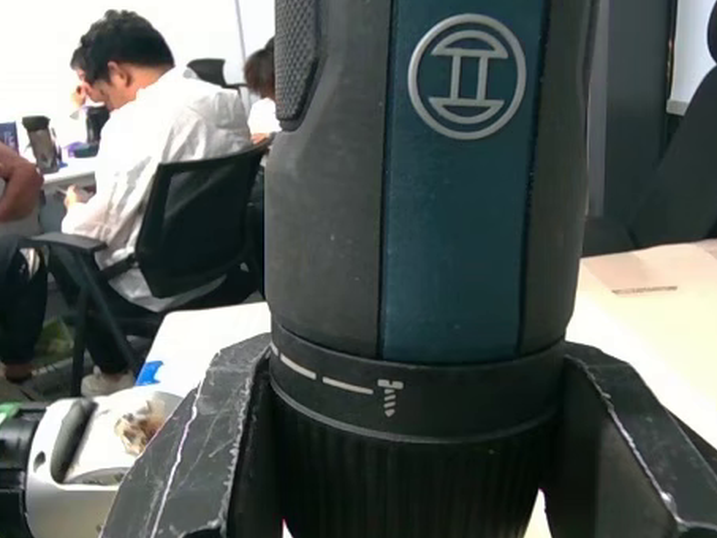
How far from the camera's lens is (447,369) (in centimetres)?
6.8

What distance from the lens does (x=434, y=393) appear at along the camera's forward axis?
2.69 inches

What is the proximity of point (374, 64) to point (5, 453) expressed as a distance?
23.5 centimetres

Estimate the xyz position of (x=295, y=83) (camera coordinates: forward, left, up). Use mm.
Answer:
(69, 7, 20)

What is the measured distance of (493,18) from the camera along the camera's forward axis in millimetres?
62

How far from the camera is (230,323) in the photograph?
2.010 ft

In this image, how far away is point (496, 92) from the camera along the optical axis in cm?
6.3

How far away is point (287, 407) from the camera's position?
3.01 inches

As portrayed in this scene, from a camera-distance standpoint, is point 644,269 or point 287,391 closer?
point 287,391

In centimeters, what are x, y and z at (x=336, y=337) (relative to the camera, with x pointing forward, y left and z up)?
(7.0, 0.2, -0.8)

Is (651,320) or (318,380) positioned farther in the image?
(651,320)

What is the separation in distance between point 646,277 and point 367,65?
60.6 centimetres

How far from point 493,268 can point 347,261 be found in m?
0.02

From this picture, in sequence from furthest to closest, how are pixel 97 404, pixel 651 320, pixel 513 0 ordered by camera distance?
pixel 651 320 → pixel 97 404 → pixel 513 0

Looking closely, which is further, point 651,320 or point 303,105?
point 651,320

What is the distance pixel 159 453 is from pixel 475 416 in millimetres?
35

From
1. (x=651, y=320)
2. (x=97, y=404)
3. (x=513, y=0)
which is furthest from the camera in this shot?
(x=651, y=320)

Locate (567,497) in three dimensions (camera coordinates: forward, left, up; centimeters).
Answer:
(7.8, -2.6, -2.9)

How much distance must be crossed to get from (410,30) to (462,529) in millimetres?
58

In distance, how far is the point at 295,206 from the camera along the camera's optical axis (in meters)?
0.07

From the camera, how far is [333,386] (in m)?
0.07

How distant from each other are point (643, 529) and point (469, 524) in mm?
22

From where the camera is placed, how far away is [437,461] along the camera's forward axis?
7.1cm
